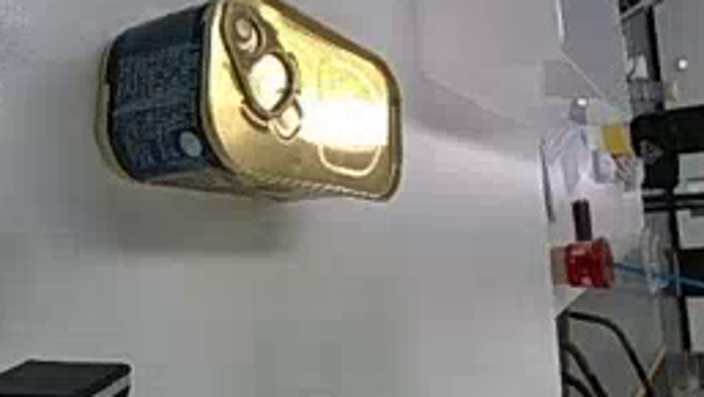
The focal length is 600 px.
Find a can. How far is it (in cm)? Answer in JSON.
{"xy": [250, 105], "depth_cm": 16.7}
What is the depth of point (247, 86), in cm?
16.6
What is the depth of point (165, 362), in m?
0.19
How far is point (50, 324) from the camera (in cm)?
15.6
